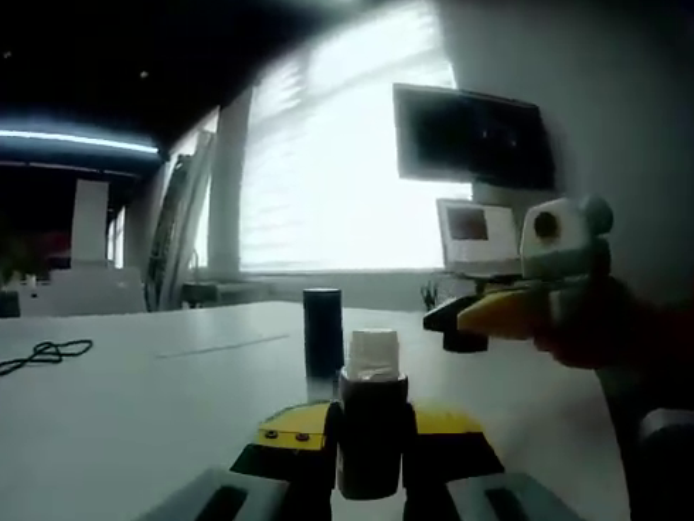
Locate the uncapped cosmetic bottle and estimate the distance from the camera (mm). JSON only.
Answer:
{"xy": [373, 428], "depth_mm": 95}

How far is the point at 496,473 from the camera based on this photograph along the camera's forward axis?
59 millimetres

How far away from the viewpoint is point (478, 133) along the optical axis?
0.91 meters

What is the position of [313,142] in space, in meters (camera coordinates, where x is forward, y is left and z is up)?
(1.794, 0.214, 0.751)

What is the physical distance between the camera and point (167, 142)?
360.9 cm

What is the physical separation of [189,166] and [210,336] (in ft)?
6.81

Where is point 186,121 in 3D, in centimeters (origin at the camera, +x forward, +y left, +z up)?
(329.2, 216.1, 188.5)

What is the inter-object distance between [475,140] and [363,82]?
3.236 ft

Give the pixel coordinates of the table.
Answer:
[106, 414]

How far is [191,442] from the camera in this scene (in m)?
0.20

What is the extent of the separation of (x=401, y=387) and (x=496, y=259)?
1.03 meters

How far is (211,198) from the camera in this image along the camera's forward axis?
102.96 inches

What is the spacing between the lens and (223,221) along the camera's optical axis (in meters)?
2.45

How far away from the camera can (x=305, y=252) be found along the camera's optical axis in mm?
1812

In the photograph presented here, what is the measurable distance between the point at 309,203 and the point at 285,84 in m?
1.09

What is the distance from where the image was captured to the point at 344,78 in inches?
65.38

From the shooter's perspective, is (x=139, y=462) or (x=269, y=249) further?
(x=269, y=249)

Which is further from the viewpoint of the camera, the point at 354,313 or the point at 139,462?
the point at 354,313
